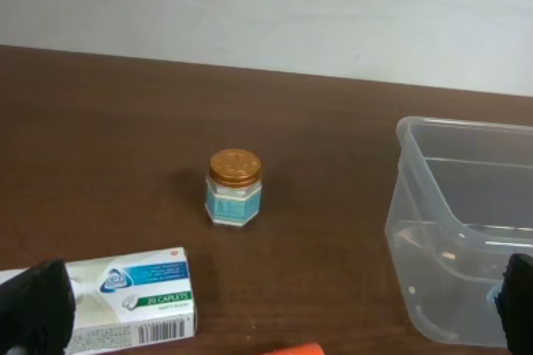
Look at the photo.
Q: What's the span of the jar along its longest direction? Say it as you would aloud.
A: two inches
Q: Compared to 3.6 inches, is the jar wider?
A: no
